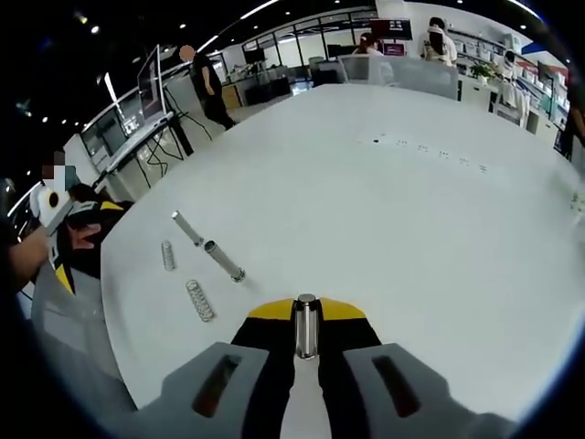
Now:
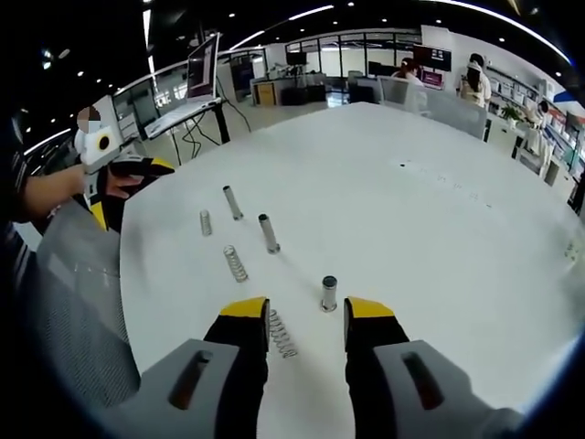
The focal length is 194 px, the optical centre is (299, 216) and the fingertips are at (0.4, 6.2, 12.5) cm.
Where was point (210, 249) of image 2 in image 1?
[174, 286]
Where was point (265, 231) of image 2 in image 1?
[220, 261]
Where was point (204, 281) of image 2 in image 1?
[174, 324]
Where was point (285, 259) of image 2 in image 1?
[252, 285]
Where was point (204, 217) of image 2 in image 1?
[166, 249]
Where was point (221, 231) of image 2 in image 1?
[183, 263]
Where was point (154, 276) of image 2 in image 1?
[133, 324]
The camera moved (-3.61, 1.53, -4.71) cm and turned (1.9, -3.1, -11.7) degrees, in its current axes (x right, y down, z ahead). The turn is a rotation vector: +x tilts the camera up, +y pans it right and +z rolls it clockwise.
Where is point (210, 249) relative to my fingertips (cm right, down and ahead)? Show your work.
Same point in image 1: (174, 286)
Lens distortion: too large to triangulate
Estimated depth ≈ 25.5 cm
Right of the camera ≈ -12.8 cm
Down from the camera ≈ 4.6 cm
Offset = (right, down, depth) − fingertips = (-12.8, 4.6, 25.5) − (0.4, 6.2, 12.5) = (-13.2, -1.6, 13.0) cm
Is that point where the fingertips would close? no
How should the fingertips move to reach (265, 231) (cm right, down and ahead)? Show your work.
Same point in image 1: (220, 261)
Lens distortion: too large to triangulate
Estimated depth ≈ 21.5 cm
Right of the camera = (x − centre x) × depth ÷ focal length = (265 − 299) × 21.5 ÷ 194 = -3.8 cm
Down from the camera = (y − centre y) × depth ÷ focal length = (231 − 216) × 21.5 ÷ 194 = 1.7 cm
Offset = (right, down, depth) − fingertips = (-3.8, 1.7, 21.5) − (0.4, 6.2, 12.5) = (-4.2, -4.5, 9.0) cm
Is that point where the fingertips would close? no
